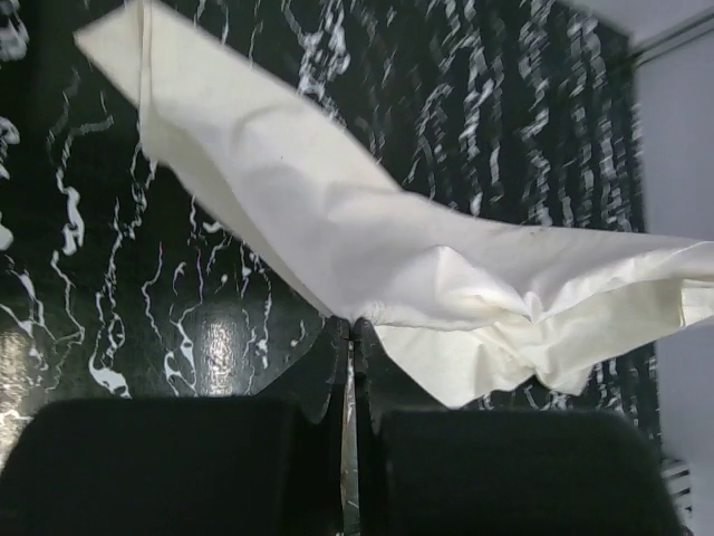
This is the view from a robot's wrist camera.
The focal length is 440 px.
The depth gap between pixel (286, 77) and the farther pixel (608, 163) is 25.3 centimetres.
Seen from the camera, of pixel (461, 24) and pixel (354, 113) the further one is pixel (461, 24).
Relative to the camera, pixel (696, 206) sits at a depth of 70.5 centimetres.
Going straight from pixel (286, 77) to pixel (461, 24) covers 27.0 centimetres.
A string stretched from pixel (696, 206) to pixel (354, 113) would measure 60.9 centimetres.
